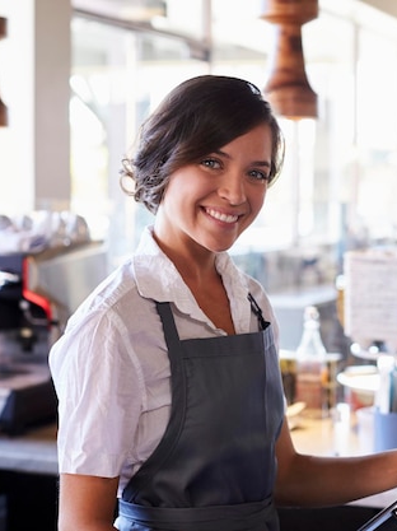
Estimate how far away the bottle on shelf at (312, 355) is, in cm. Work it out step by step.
Edges: (311, 306), (312, 416)
Real span ≈ 35.9 cm
Apparent span = √((312 - 311)² + (416 - 306)²) = 110 px
Focal length ≈ 1090 px
Distance from the camera = focal length × real span / apparent span = 1090 × 35.9 / 110 = 355.7 cm
